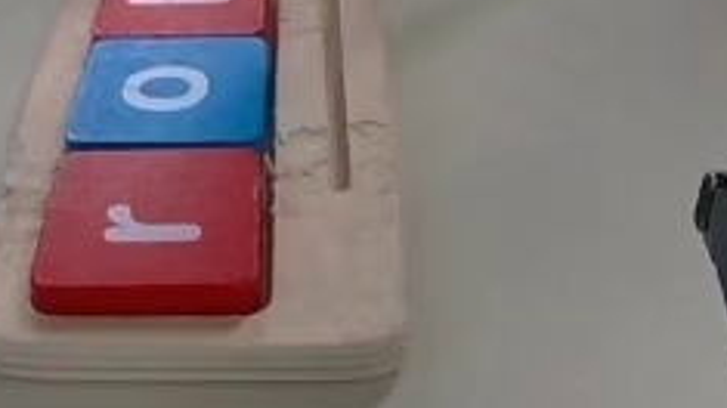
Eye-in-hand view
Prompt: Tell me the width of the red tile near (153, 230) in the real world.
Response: about 3.2 centimetres

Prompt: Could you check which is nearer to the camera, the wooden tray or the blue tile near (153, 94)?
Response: the wooden tray

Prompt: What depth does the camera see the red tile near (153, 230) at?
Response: about 17.1 centimetres

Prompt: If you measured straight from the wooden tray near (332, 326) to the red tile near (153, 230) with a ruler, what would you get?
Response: about 2.9 centimetres

